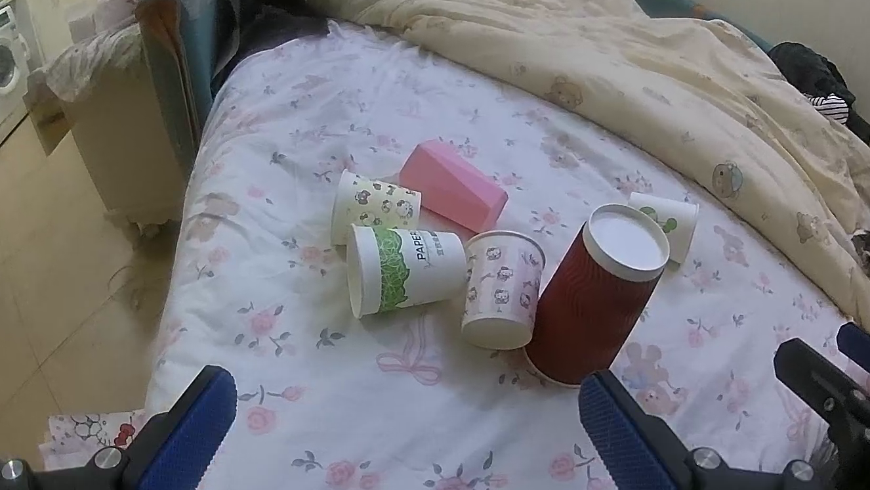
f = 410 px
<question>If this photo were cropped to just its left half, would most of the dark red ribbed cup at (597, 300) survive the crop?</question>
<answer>no</answer>
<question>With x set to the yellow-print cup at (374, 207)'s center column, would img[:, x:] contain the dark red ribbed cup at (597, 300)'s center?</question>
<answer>yes</answer>
